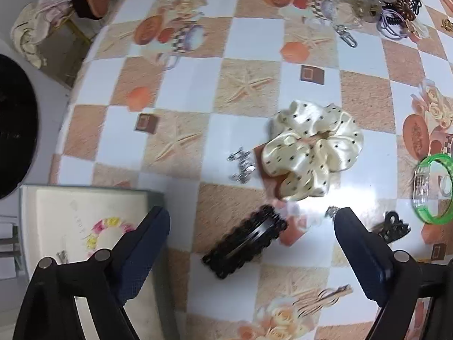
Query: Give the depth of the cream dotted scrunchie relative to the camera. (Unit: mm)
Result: Approx. 168 millimeters
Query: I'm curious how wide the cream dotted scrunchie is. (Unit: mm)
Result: Approx. 68 millimeters
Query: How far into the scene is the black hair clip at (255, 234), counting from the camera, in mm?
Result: Approx. 182 millimeters
